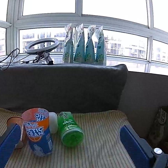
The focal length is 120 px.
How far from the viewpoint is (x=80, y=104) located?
1.760 ft

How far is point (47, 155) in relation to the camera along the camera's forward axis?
0.270m

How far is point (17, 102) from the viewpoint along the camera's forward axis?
1.597 feet

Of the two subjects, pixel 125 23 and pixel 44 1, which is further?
pixel 125 23

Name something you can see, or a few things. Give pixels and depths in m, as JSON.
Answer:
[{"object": "green cup", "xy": [70, 131], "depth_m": 0.298}]

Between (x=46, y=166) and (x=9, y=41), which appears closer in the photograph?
(x=46, y=166)

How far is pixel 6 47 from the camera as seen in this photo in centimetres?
104.6

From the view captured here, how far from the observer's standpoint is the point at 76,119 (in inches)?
17.51

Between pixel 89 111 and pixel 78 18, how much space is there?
3.271ft

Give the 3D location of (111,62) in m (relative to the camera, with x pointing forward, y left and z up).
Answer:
(1.096, -0.265, 0.200)

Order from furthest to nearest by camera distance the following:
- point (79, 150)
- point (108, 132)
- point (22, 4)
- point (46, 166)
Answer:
point (22, 4) → point (108, 132) → point (79, 150) → point (46, 166)

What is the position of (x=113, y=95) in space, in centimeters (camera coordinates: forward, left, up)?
(54.7, -13.8, -5.1)

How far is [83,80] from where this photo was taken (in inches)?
20.08

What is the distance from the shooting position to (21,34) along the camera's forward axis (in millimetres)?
1126

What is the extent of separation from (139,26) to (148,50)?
317 mm

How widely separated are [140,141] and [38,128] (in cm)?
21.9

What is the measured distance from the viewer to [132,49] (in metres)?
1.317

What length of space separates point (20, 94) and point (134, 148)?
51.9cm
